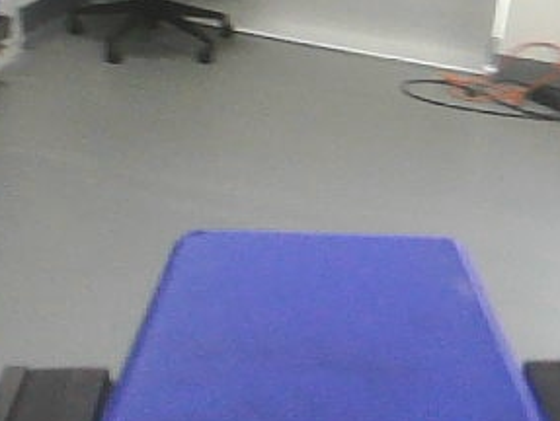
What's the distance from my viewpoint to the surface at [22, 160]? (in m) 2.42m
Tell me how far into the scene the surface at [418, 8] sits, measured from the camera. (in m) 3.17m
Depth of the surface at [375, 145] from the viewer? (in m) 2.65m
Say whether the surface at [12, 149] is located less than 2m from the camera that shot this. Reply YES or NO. NO
